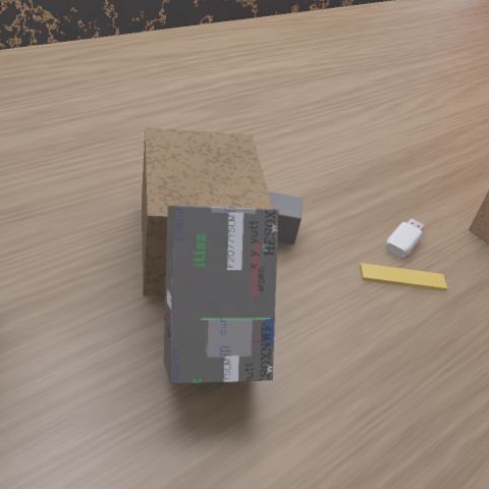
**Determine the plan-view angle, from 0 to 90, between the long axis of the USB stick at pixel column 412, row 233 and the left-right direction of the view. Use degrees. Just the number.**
55

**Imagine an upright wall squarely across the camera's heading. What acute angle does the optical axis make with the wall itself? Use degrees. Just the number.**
50

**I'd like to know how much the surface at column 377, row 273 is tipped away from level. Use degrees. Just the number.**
1

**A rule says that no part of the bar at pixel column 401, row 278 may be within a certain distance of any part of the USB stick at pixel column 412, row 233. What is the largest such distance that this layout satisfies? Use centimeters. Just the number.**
1.4

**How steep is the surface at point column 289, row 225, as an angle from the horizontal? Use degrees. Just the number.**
90

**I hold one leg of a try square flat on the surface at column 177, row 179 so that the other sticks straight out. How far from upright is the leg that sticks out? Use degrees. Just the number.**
0

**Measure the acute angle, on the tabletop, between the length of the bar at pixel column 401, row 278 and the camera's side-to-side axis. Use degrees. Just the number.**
2

